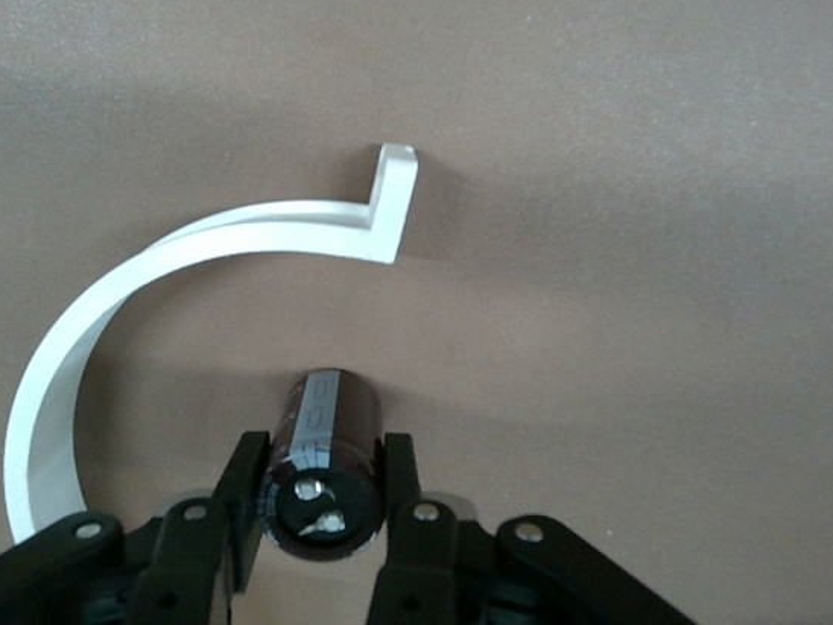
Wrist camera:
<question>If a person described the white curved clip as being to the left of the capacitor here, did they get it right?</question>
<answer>Yes.</answer>
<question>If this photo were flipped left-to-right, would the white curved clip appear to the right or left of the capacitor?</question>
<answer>Right.</answer>
